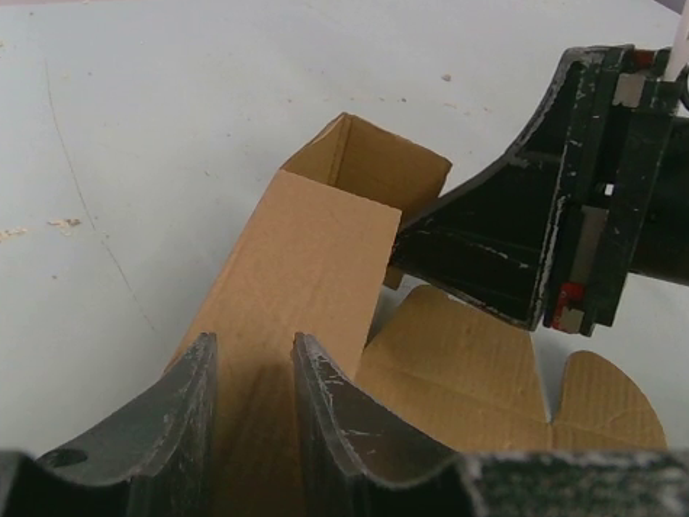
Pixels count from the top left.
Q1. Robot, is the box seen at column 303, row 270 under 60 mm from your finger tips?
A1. Yes

